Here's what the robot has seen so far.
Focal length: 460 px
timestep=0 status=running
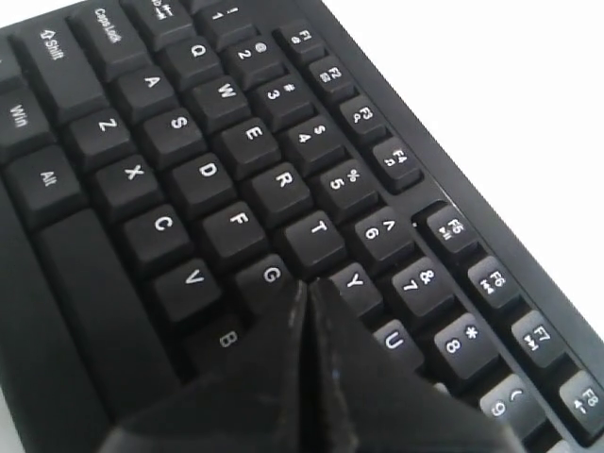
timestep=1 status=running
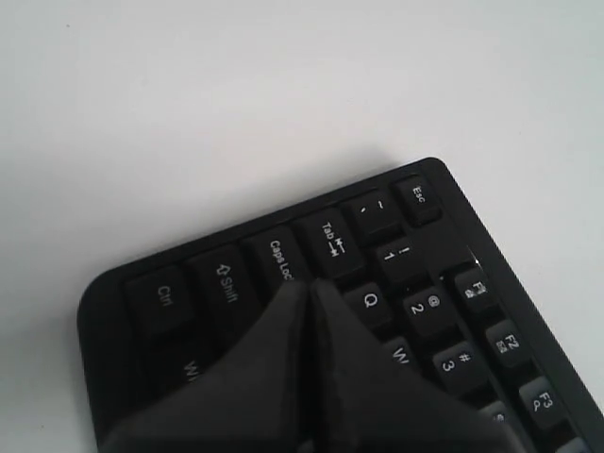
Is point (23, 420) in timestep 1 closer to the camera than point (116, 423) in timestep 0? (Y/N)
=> N
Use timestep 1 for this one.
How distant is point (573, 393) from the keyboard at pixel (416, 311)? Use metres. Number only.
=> 0.055
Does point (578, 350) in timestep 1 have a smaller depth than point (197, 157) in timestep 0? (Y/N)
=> N
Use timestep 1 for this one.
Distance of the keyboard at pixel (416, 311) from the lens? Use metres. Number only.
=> 0.151
